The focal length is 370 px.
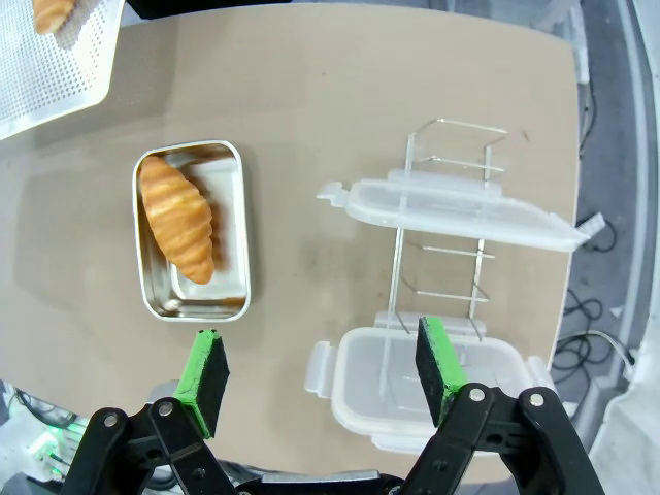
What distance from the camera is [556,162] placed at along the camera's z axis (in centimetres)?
38.3

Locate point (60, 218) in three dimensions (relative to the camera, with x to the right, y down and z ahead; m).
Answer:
(-0.406, -0.054, 0.450)

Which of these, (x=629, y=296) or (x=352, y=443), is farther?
(x=629, y=296)

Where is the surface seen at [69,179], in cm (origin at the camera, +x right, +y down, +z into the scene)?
(-38.6, -10.9, 44.4)

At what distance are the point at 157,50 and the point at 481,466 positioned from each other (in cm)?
70.6

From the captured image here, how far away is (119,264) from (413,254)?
0.373 m

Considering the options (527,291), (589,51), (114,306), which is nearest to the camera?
(527,291)

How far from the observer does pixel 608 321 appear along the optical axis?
4.169ft

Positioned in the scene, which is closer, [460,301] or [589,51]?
[460,301]

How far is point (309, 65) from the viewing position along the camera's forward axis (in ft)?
1.314

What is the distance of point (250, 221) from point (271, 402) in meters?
0.218

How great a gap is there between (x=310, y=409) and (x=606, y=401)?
5.271ft

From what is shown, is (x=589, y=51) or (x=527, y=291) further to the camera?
(x=589, y=51)

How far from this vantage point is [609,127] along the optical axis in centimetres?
120.2

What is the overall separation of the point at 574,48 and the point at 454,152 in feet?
4.598

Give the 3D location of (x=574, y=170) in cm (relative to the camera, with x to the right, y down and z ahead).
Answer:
(29.1, -10.1, 38.2)

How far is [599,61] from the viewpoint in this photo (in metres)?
1.176

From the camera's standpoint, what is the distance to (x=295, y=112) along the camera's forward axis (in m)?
0.405

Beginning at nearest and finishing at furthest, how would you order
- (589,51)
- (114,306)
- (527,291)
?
(527,291)
(114,306)
(589,51)

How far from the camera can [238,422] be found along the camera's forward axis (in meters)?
0.434

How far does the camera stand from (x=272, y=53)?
403 millimetres

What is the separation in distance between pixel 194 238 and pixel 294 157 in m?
0.142

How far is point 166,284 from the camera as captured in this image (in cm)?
42.5
